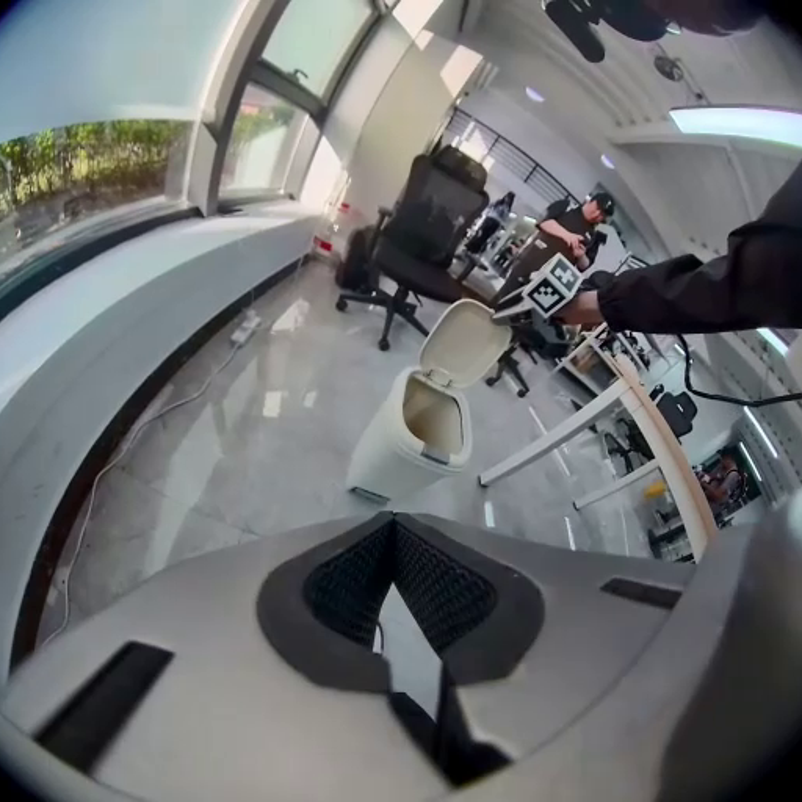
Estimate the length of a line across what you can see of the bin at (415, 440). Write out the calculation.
Physical size ≈ 22.6 cm
Edge pixels: (393, 383), (471, 430)
Size in pixels = √((471 − 393)² + (430 − 383)²) = 91 px
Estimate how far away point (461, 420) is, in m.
0.588
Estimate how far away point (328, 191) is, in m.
1.257
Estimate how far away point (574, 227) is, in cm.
121.6
